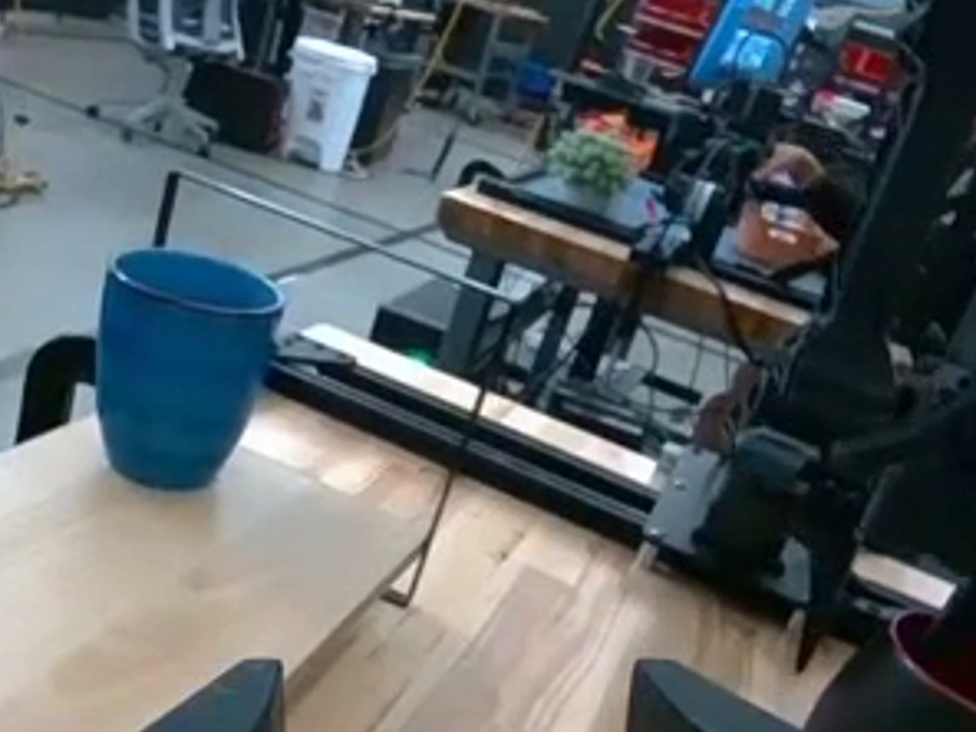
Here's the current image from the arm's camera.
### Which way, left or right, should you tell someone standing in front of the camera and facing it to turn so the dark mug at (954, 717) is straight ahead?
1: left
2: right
1

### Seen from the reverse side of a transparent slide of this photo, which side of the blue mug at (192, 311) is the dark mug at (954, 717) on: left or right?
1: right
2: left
2

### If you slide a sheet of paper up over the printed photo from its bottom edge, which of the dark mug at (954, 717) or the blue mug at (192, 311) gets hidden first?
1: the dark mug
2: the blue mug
1

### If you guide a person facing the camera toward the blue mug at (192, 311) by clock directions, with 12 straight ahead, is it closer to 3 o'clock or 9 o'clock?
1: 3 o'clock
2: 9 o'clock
1

